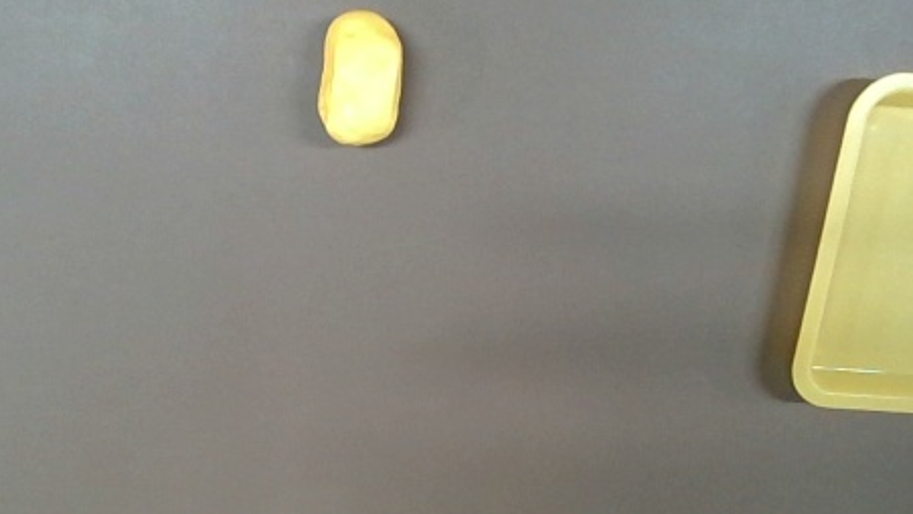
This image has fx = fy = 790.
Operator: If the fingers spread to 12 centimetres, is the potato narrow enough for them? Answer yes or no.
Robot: Yes
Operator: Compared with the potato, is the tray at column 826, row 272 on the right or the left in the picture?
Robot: Right
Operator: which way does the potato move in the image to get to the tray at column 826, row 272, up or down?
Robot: Down
